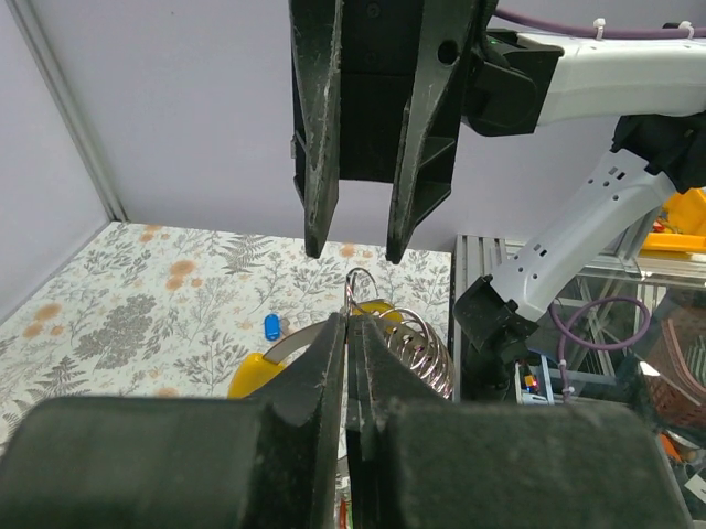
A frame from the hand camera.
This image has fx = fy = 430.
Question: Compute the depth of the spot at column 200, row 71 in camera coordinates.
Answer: The camera is 27.8 in from the spot at column 200, row 71.

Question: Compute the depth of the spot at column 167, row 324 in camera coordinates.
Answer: The camera is 26.4 in from the spot at column 167, row 324.

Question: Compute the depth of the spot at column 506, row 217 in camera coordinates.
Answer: The camera is 30.9 in from the spot at column 506, row 217.

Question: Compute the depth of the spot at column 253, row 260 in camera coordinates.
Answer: The camera is 30.9 in from the spot at column 253, row 260.

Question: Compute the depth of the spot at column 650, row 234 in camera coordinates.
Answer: The camera is 29.6 in from the spot at column 650, row 234.

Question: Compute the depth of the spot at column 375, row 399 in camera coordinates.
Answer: The camera is 3.0 in from the spot at column 375, row 399.

